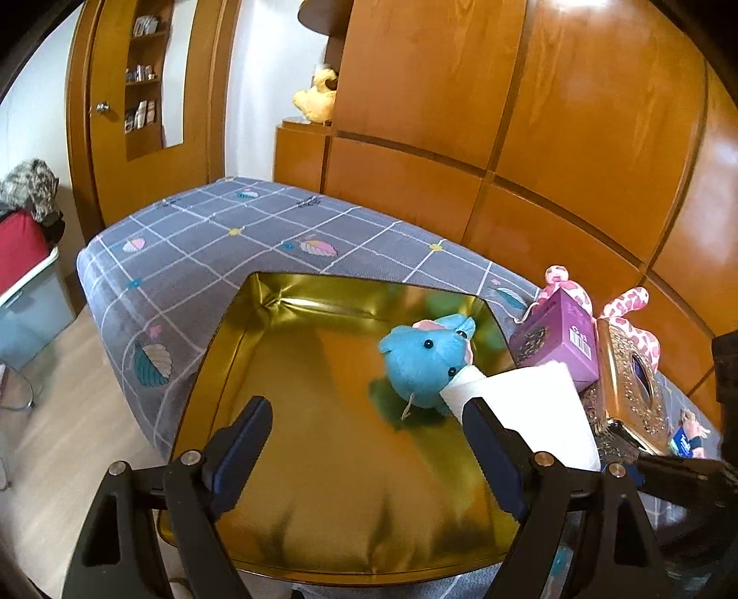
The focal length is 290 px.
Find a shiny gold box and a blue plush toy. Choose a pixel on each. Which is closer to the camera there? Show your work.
Shiny gold box: pixel (354, 496), depth ≈ 18.9 cm
Blue plush toy: pixel (424, 354), depth ≈ 23.1 cm
Depths: 18.9 < 23.1
Closer to the camera: shiny gold box
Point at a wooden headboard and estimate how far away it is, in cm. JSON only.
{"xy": [542, 134], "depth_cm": 35.9}
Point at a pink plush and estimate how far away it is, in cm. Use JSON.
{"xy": [557, 275], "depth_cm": 31.4}
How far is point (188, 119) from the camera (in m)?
1.146
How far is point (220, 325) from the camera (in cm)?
23.0
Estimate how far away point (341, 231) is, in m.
0.507
